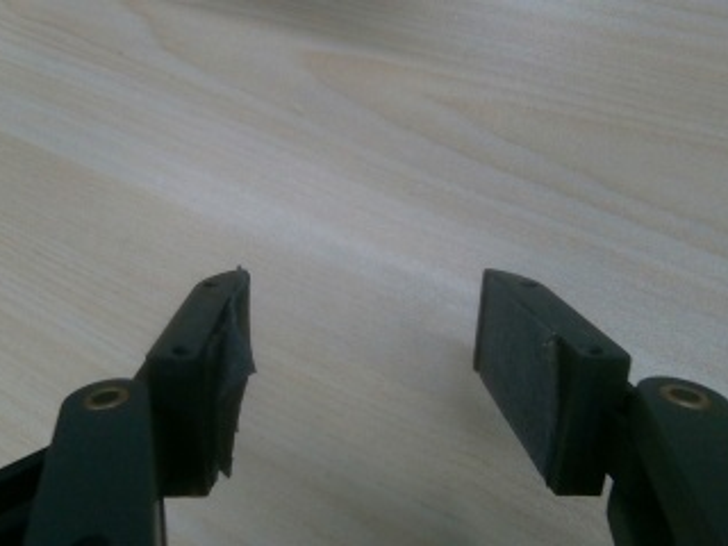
Prompt: Give the depth of the surface at (563, 208) relative to the camera.
A) 0.288 meters B) 0.070 meters C) 0.142 meters D) 0.584 meters
Response: C

Prompt: Compute the depth of the surface at (629, 119) in camera coordinates.
A) 0.712 meters B) 0.324 meters C) 0.067 meters D) 0.147 meters
Response: D

Prompt: what depth is the surface at (353, 101) at
A) 0.159 meters B) 0.081 meters
Response: A

Prompt: What's the distance to the surface at (556, 189) from the camera position?
A) 0.143 meters B) 0.101 meters C) 0.203 meters
Response: A

Prompt: how far away is the surface at (5, 155) from the camera in this shot
A) 0.168 meters B) 0.110 meters
Response: A

Prompt: Is the surface at (481, 37) in excess of 0.3 meters from the lens?
A) Yes B) No
Response: B

